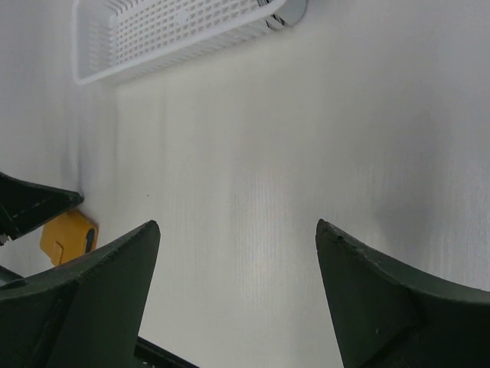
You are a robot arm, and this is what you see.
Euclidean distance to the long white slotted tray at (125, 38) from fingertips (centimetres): 29
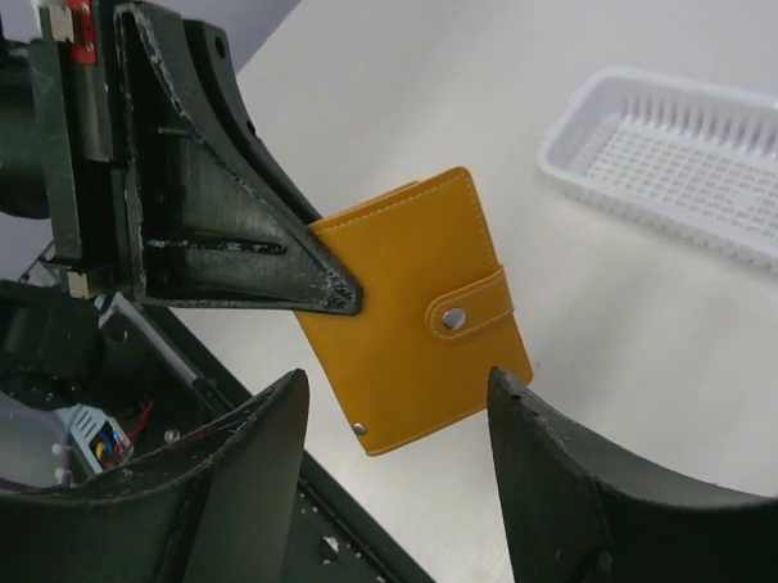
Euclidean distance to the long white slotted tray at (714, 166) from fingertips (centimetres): 33
